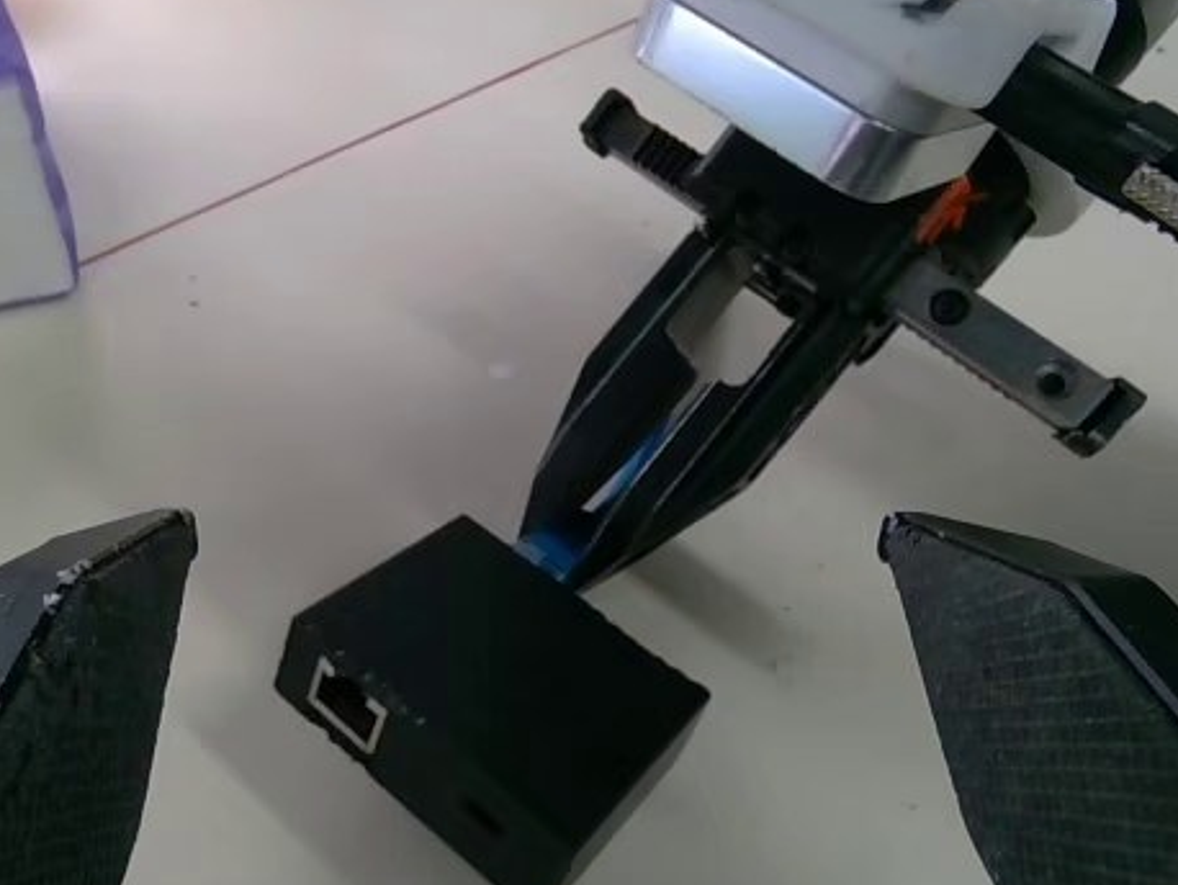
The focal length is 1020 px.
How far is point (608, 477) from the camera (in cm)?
18.9
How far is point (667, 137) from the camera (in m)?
0.186
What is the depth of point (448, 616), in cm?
16.9
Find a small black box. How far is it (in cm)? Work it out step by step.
Location: (461, 672)
Edge pixels: (353, 582), (628, 811)
Span in the image = √((628 − 353)² + (811 − 582)²) = 358 px
True span ≈ 5.7 cm
Depth = focal length × true span / span in the image = 1020 × 5.7 / 358 = 16.2 cm
